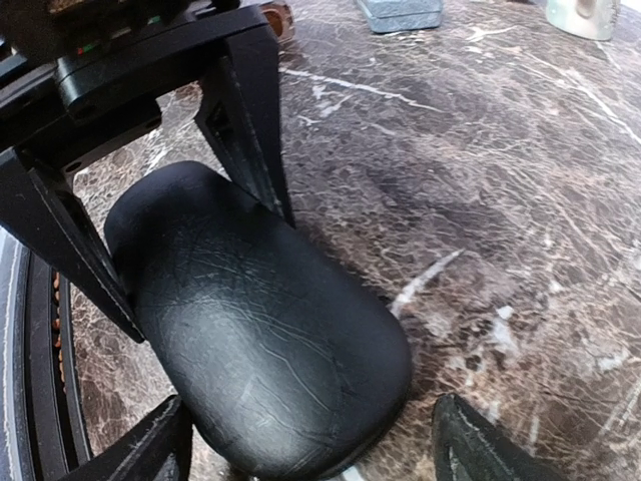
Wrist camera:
**To point the jaws dead-on at the case at pixel (261, 332), how much should they move horizontally and vertically in the end effector's frame (millimetres)? A rough figure will do.**
13 mm left and 31 mm up

**depth from camera for the case at pixel (261, 332)
I need it in millimetres. A rough figure will do.**
83 mm

